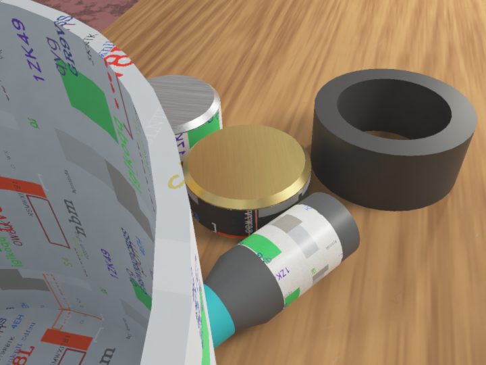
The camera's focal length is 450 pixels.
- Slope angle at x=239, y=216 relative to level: 90°
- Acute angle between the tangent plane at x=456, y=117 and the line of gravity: 90°
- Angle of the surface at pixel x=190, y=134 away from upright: 0°
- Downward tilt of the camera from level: 42°
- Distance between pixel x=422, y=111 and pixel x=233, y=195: 16.8 cm
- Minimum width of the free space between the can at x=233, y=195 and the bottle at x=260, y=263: 0.4 cm
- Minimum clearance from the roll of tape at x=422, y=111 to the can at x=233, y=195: 1.2 cm
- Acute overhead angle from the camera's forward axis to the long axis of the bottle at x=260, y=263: 52°
